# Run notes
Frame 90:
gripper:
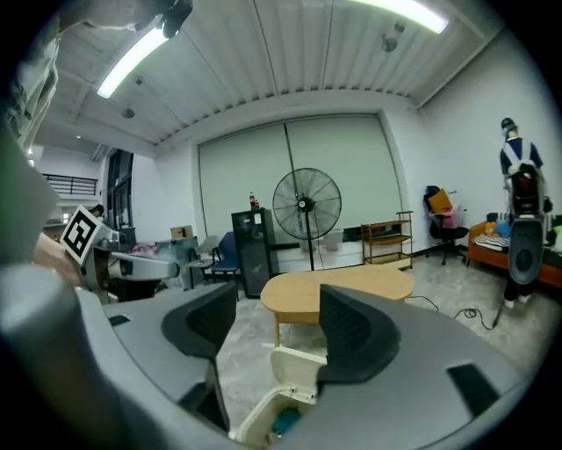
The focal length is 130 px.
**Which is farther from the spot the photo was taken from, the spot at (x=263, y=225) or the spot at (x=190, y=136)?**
Farther: the spot at (x=190, y=136)

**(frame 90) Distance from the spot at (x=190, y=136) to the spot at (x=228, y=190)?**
The distance is about 1.34 meters.

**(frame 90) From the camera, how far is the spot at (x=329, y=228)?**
About 1.33 meters.

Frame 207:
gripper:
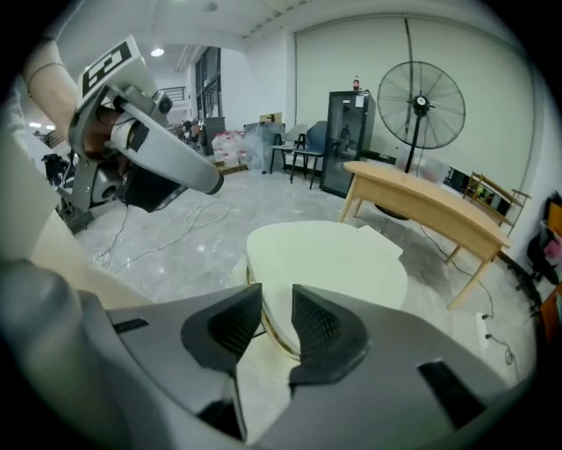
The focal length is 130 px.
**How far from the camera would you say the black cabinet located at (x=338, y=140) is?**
1.13 meters.

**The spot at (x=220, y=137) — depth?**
Depth: 2.09 meters.

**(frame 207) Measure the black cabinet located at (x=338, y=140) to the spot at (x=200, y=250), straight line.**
Roughly 1.51 meters.

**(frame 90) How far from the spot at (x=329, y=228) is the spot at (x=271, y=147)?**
Roughly 1.64 meters in a straight line.

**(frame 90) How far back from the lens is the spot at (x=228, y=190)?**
The depth is 2.21 meters.

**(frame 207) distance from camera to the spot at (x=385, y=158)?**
Maybe 1.37 meters.

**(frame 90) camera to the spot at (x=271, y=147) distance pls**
Approximately 2.05 meters.

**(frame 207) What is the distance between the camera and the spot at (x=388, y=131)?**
Looks like 1.18 meters.

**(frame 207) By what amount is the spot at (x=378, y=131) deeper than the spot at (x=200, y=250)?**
0.50 meters.

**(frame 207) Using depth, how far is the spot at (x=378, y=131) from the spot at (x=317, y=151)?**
Straight line: 0.90 meters.

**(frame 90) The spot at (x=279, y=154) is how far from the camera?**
Estimated at 2.04 meters.

